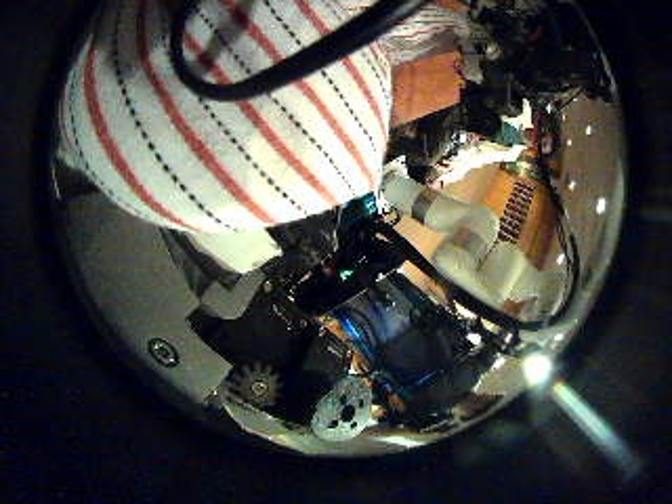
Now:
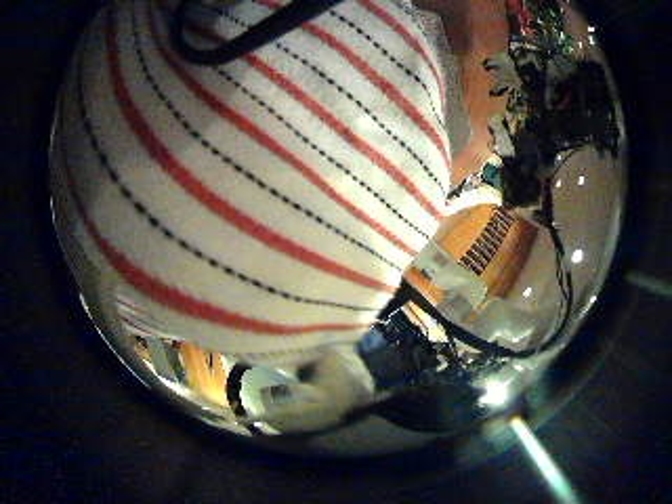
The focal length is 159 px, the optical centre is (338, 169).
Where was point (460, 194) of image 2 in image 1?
[458, 152]
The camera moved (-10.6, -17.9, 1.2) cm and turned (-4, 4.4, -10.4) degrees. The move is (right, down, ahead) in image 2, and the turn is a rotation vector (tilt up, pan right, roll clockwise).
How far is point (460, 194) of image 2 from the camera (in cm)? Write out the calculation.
Same point in image 1: (458, 152)
Lens distortion: too large to triangulate
Estimated depth ~ 82.4 cm
